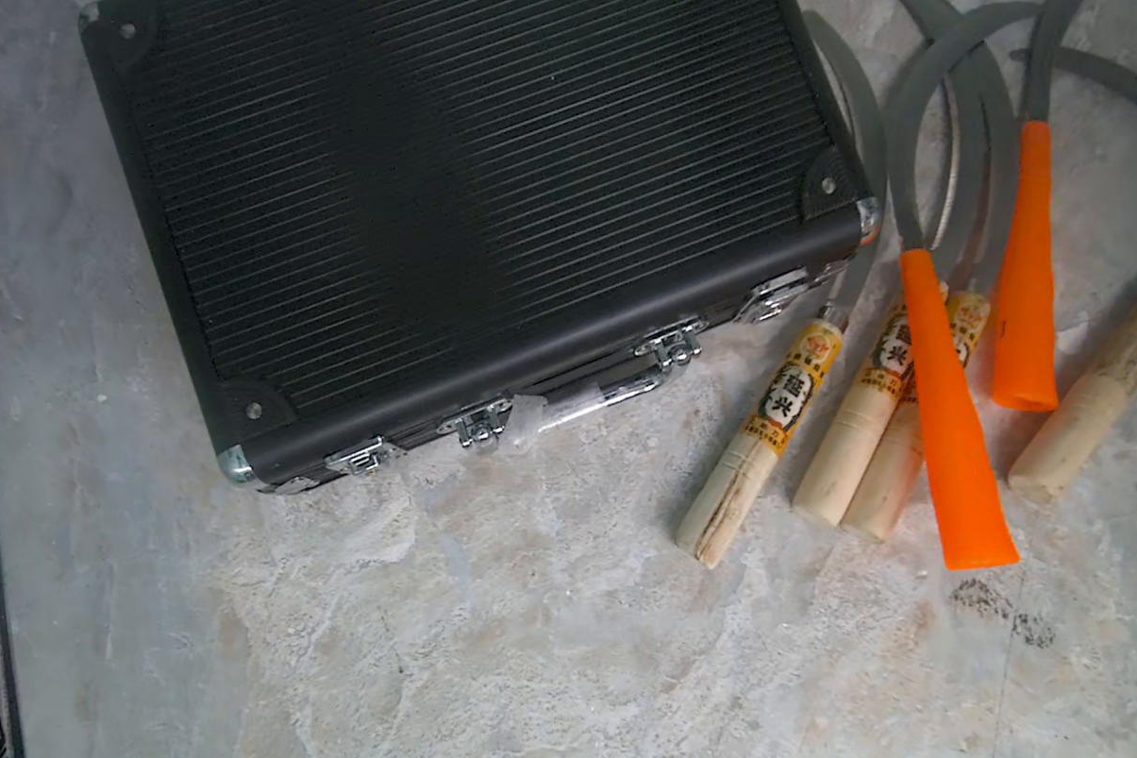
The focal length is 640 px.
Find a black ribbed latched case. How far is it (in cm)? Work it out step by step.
Location: (480, 136)
Edge pixels: (154, 258), (811, 45)
Size in the image = √((811 - 154)² + (258 - 45)²) = 691 px
True size ≈ 29.2 cm
Distance = focal length · true size / size in the image = 640 · 29.2 / 691 = 27.0 cm
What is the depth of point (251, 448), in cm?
25.3
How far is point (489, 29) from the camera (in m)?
0.273
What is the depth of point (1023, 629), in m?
0.324
